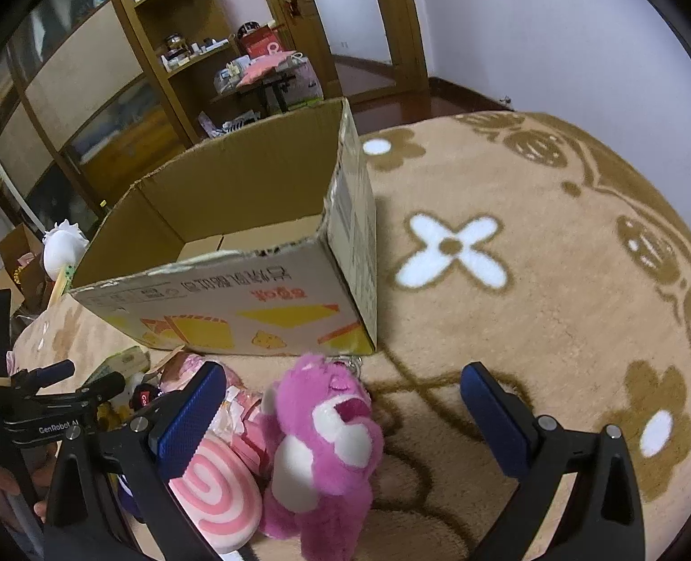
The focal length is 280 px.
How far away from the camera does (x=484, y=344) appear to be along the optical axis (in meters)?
0.153

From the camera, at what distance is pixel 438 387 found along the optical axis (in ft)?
0.481

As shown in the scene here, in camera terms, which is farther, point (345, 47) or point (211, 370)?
point (345, 47)

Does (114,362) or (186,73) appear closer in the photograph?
(114,362)

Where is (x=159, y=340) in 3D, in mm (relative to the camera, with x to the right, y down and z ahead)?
(-163, 52, 199)

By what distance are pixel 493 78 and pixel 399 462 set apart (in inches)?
67.54

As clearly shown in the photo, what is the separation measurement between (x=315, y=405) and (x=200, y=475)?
3.20 inches

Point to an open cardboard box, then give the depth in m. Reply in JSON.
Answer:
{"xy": [237, 301], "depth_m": 0.124}

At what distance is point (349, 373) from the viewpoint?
0.136 metres

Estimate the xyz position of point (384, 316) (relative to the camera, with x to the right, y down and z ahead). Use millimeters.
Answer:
(26, 25, 187)

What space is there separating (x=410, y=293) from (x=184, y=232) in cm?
26.4

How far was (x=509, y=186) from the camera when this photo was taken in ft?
0.724

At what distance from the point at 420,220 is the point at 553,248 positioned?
0.380 feet

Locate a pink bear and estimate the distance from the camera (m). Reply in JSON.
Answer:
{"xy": [327, 440], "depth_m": 0.108}

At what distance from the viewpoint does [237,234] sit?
0.280m

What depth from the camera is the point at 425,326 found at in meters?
0.173

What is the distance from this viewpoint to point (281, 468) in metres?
0.114

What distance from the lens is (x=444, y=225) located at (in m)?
0.217

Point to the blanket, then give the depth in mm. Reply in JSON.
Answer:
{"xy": [548, 301], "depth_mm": 152}

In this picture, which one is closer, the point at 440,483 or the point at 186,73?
the point at 440,483

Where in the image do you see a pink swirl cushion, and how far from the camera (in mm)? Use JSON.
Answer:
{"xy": [219, 490], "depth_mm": 105}
